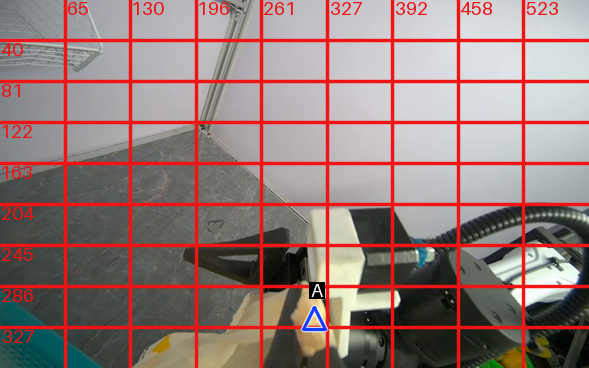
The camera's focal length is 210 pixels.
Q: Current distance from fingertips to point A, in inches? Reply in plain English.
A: Point A is 0.9 inches away.
